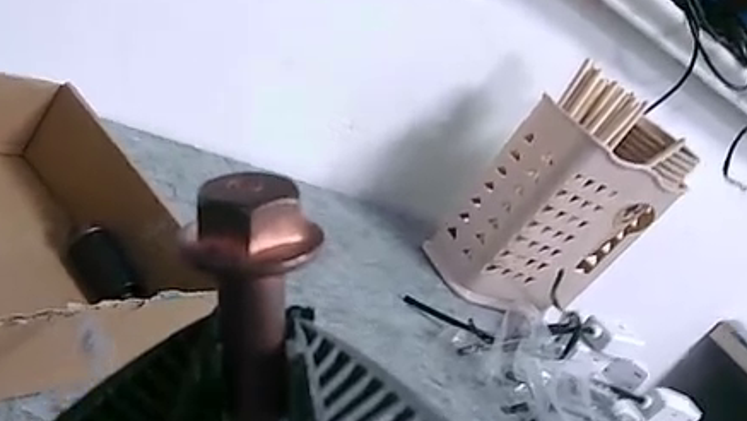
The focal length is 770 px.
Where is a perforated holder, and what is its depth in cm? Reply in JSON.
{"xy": [558, 204], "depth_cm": 57.1}
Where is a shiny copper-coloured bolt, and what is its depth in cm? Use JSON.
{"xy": [253, 235], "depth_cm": 11.9}
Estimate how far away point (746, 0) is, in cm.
80.3
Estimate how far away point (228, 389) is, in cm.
13.1
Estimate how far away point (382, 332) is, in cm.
48.8
